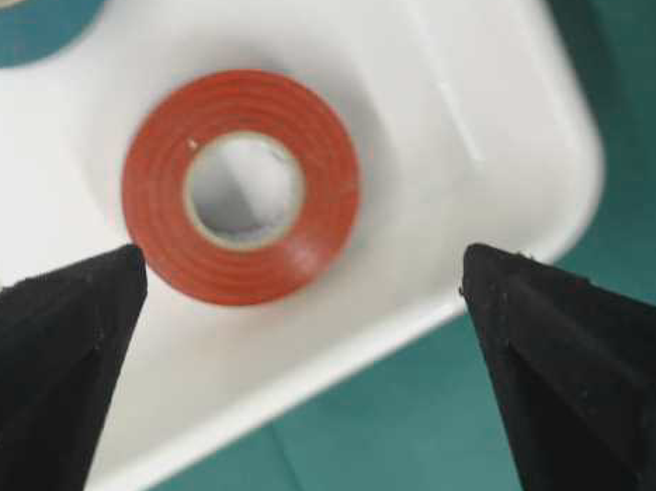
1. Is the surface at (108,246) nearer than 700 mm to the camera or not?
yes
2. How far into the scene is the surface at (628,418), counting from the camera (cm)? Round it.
9 cm from the camera.
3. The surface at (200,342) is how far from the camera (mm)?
About 300 mm from the camera.
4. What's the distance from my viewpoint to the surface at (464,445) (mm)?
The depth is 329 mm.
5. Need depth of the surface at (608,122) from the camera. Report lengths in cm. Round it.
Somewhere near 32 cm.
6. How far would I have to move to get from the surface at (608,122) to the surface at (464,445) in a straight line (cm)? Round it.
Roughly 13 cm in a straight line.
